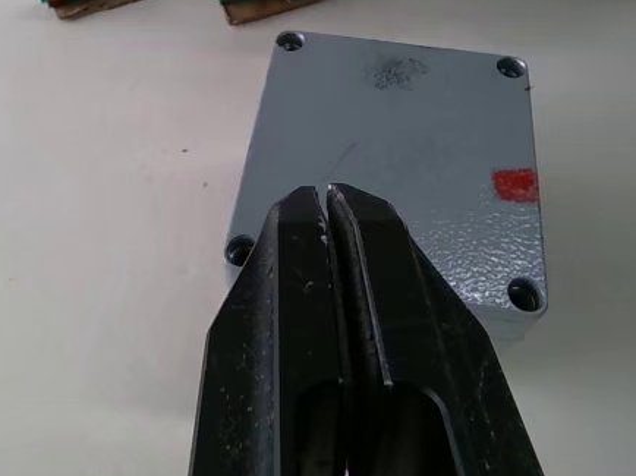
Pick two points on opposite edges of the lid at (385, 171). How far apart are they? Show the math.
Actual size ≈ 7.2 cm
Edge pixels: (251, 140), (539, 207)
Size in pixels = √((539 − 251)² + (207 − 140)²) = 296 px
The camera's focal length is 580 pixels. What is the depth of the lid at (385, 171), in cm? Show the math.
Distance = focal length × actual size / size in pixels = 580 × 7.2 / 296 = 14.1 cm
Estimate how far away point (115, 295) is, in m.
0.185
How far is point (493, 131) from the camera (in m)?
0.149
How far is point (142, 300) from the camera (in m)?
0.183
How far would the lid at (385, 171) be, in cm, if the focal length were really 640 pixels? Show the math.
Distance = focal length × actual size / size in pixels = 640 × 7.2 / 296 = 15.6 cm
